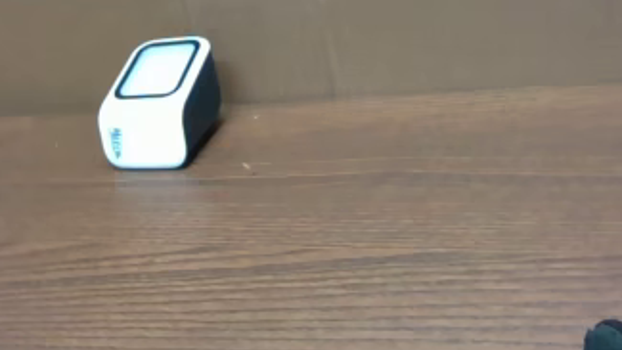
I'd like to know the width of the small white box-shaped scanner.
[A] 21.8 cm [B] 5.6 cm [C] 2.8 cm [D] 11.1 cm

[D] 11.1 cm

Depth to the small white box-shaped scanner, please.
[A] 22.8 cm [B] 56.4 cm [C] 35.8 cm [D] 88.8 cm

[B] 56.4 cm

